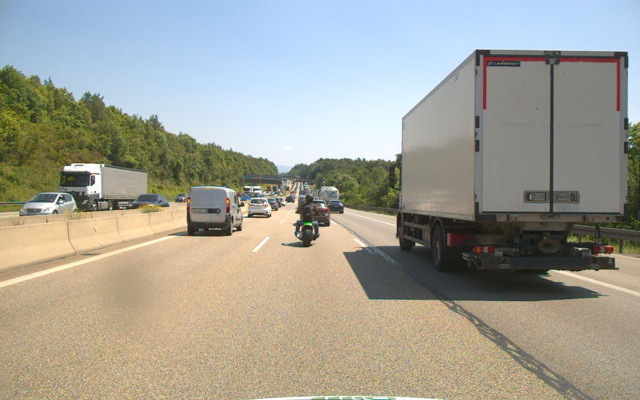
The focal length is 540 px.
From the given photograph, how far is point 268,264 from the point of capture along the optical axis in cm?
1264

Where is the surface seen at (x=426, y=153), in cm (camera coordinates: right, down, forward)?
(246, -100, 1304)

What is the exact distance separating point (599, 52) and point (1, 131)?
6728 centimetres

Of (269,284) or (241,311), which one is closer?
(241,311)

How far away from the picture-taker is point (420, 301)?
27.1 feet

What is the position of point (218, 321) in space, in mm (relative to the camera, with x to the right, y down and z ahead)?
(-1331, 1480, 6720)

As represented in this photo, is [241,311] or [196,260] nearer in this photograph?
[241,311]

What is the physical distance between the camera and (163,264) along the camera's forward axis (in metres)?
12.2

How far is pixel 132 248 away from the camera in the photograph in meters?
16.0

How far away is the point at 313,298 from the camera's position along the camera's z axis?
27.6 feet

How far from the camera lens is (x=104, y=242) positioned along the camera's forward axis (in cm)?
1572

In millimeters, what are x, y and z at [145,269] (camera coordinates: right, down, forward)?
(-3840, 1477, 11515)

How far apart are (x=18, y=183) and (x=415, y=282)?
209 ft

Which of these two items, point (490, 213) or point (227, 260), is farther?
point (227, 260)

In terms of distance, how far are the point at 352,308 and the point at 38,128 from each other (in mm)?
76169

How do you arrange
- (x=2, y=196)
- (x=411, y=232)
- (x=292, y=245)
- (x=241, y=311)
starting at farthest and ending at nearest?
(x=2, y=196)
(x=292, y=245)
(x=411, y=232)
(x=241, y=311)

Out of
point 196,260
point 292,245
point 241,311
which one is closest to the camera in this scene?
point 241,311

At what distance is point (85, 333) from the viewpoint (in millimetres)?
6043

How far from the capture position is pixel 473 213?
924 cm

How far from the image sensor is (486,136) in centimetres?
848

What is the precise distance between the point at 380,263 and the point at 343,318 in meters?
6.26

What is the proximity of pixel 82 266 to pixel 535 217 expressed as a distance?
30.3ft

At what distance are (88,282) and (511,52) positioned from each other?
808cm
